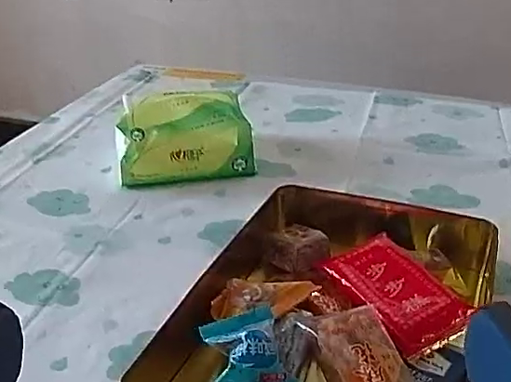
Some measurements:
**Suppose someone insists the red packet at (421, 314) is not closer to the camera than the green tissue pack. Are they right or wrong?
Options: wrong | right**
wrong

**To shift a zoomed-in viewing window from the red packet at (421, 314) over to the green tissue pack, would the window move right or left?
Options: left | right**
left

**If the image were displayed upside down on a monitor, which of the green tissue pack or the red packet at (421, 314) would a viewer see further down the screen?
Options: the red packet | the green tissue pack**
the green tissue pack

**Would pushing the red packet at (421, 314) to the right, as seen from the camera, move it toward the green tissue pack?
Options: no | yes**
no

